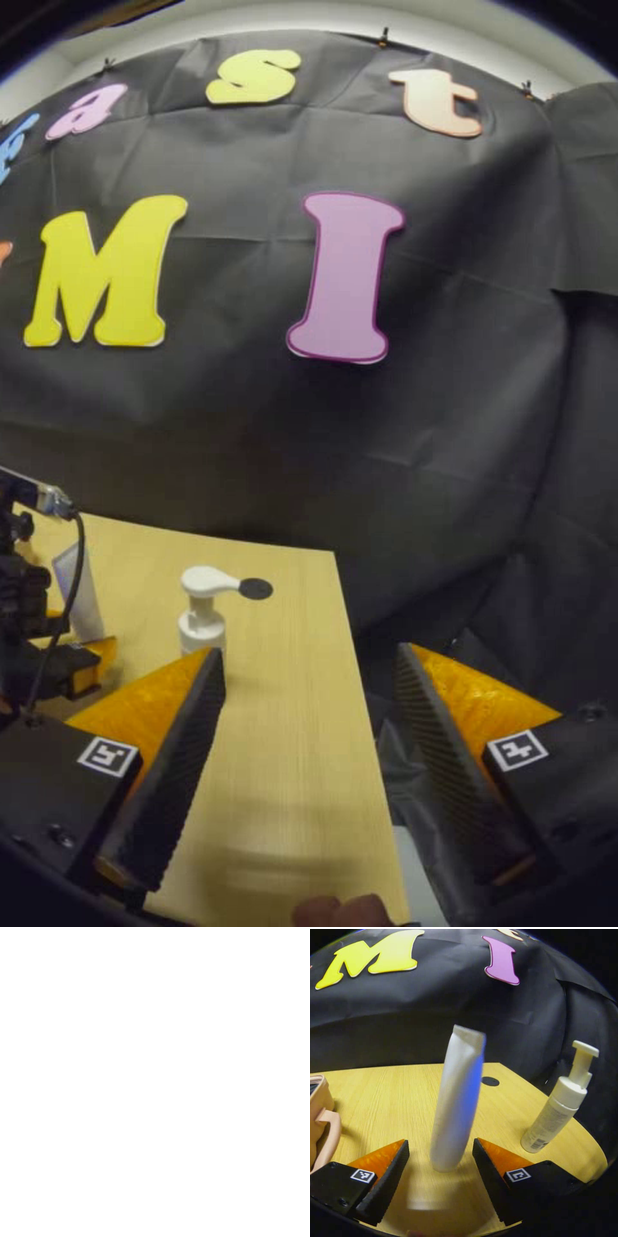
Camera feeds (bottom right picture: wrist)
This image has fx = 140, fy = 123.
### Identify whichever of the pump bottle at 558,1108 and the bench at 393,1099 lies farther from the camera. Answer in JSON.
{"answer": "bench"}

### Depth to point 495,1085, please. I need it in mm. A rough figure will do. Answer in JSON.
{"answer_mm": 349}

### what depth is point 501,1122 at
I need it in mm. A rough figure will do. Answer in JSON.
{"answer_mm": 232}

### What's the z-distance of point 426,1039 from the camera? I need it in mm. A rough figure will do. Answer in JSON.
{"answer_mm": 357}

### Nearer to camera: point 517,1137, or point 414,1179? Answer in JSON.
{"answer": "point 414,1179"}

